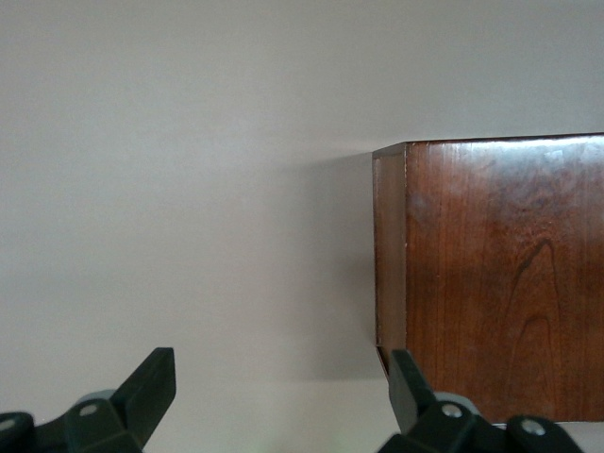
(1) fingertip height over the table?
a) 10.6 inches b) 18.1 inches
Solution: b
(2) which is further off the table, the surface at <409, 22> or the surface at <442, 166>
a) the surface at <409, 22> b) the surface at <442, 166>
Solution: b
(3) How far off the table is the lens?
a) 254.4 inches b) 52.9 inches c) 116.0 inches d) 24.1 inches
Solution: d
